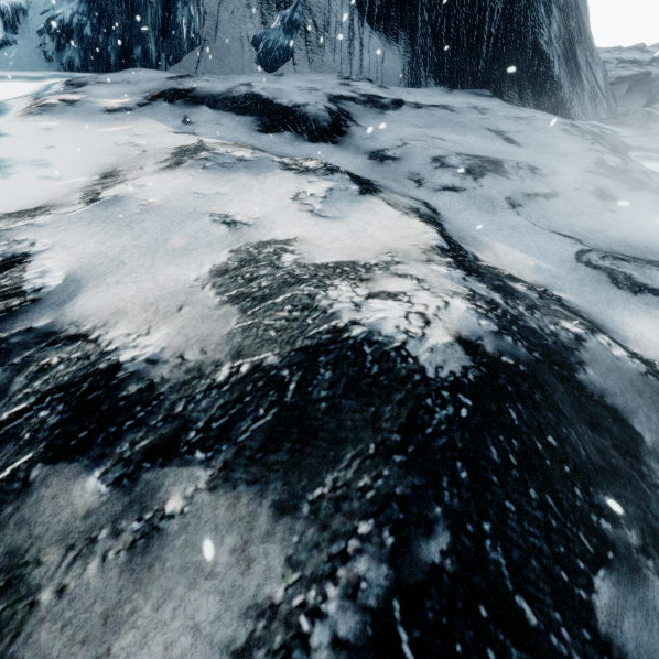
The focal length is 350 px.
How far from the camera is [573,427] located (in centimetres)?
195

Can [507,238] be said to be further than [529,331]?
Yes

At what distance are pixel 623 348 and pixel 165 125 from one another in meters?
8.24

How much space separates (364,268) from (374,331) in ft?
2.88

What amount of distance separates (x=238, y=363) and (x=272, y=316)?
1.27 ft

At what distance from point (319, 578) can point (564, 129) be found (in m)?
13.2

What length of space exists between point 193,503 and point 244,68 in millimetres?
14911

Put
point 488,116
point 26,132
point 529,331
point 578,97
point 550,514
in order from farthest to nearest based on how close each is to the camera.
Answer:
point 578,97 > point 488,116 > point 26,132 > point 529,331 > point 550,514

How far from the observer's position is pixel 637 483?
188 centimetres

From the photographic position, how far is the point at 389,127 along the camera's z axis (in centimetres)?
887

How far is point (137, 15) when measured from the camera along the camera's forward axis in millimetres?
11066

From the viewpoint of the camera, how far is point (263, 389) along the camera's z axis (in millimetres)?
1932

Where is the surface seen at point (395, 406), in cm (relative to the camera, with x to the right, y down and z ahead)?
(33, 38, 177)

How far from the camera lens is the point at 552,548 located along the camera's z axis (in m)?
1.57

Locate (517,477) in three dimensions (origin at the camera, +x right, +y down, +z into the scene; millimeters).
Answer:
(889, 699, 1677)

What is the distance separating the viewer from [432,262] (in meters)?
2.97

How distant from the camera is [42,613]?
146 cm

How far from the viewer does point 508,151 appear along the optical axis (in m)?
8.40

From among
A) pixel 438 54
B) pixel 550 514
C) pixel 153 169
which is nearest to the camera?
pixel 550 514

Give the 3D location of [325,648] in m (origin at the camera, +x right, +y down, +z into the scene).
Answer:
(-0.01, 1.16, 1.31)

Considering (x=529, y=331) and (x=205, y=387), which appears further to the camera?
(x=529, y=331)

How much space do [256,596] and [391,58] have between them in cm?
1697

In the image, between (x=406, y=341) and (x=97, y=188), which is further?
(x=97, y=188)
